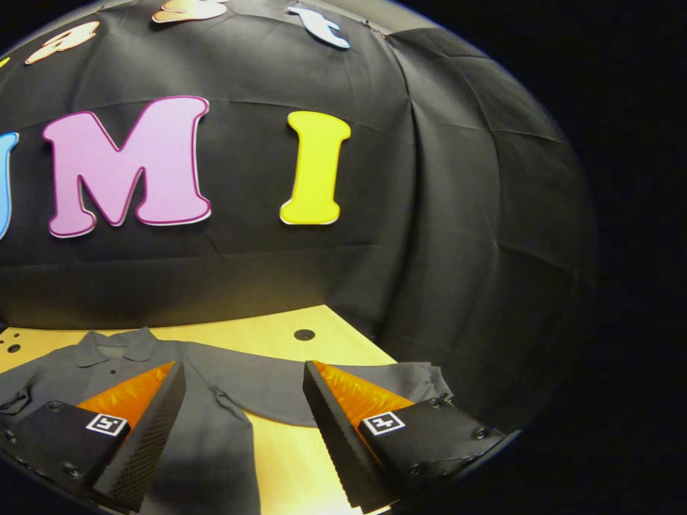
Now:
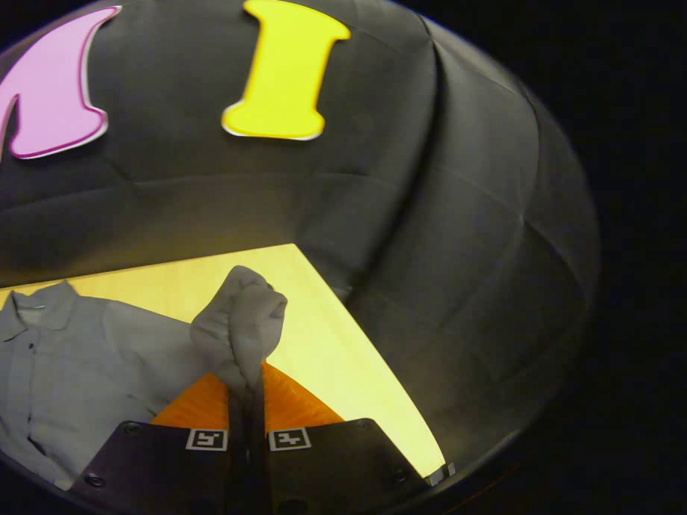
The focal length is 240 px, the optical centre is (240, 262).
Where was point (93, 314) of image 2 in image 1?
[176, 351]
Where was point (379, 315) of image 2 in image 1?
[400, 354]
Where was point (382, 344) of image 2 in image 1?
hidden
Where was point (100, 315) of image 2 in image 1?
[183, 351]
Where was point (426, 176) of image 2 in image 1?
[418, 235]
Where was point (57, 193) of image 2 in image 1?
[163, 255]
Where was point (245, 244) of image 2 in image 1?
[291, 306]
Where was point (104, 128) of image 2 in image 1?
[209, 213]
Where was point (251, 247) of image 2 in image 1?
[295, 308]
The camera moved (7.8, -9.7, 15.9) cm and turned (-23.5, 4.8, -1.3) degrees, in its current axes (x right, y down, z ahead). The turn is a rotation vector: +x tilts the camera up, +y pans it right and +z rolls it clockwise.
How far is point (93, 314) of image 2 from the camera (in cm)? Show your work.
Match in image 1: (176, 351)
Lens distortion: too large to triangulate
Depth by eye ≈ 36.9 cm
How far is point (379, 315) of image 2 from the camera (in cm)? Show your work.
Match in image 1: (400, 354)
Lens distortion: too large to triangulate
Depth by eye ≈ 58.8 cm
